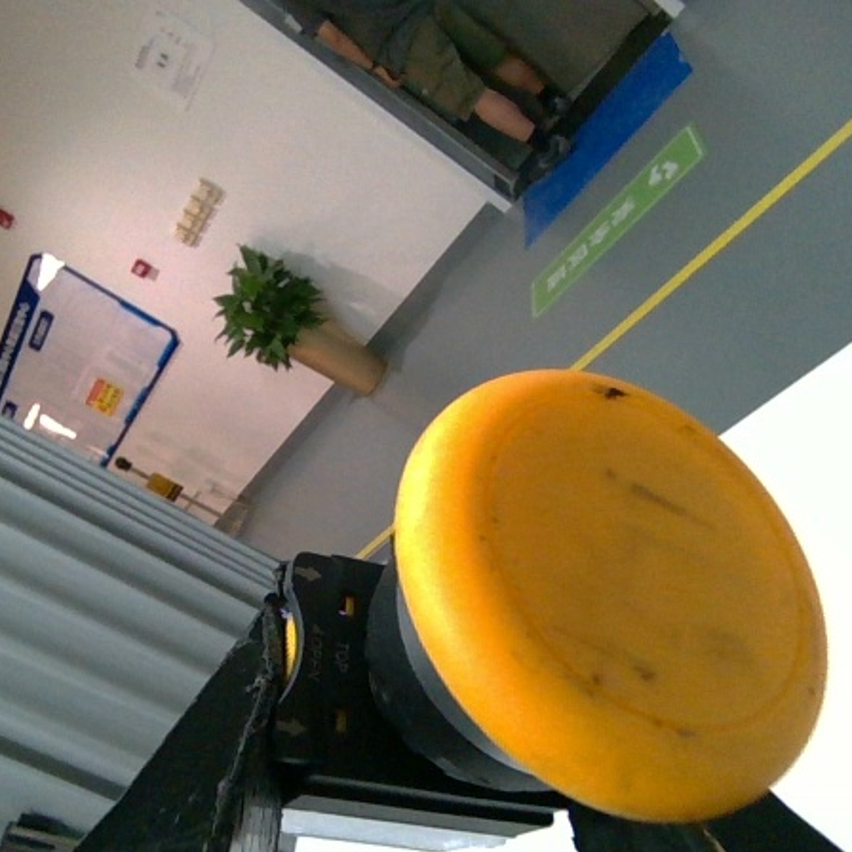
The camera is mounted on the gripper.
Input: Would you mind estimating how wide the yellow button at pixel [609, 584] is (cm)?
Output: 3.8 centimetres
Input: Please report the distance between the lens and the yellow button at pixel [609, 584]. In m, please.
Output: 0.058 metres
